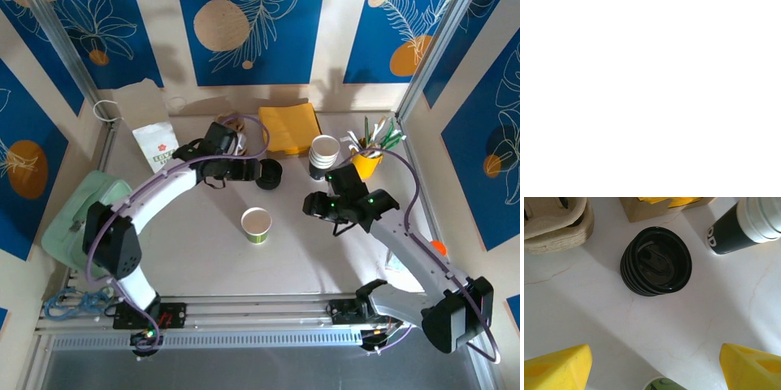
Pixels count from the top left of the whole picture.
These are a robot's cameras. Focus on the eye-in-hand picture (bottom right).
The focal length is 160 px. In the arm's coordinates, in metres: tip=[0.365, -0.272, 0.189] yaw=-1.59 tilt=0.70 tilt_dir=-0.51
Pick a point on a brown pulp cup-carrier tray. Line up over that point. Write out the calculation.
Brown pulp cup-carrier tray: pixel (556, 221)
Where the gripper would land: (615, 331)
Offset right in the picture ≈ -0.074 m
Offset up in the picture ≈ 0.116 m
Picture right, in the arm's axes = (cos(yaw), sin(yaw)) = (cos(-1.59), sin(-1.59)) = (-0.019, -1.000)
Picture up, in the arm's axes = (-sin(yaw), cos(yaw)) = (1.000, -0.019)
Move = offset right × picture right + offset up × picture up = -0.074 × (-0.019, -1.000) + 0.116 × (1.000, -0.019) = (0.117, 0.072) m
Target = tip + move = (0.365, -0.272) + (0.117, 0.072) = (0.482, -0.200) m
Length of the move = √(0.117² + 0.072²) = 0.137 m
Lined up to begin with (within 0.02 m)? 0.137 ≥ 0.02, so no
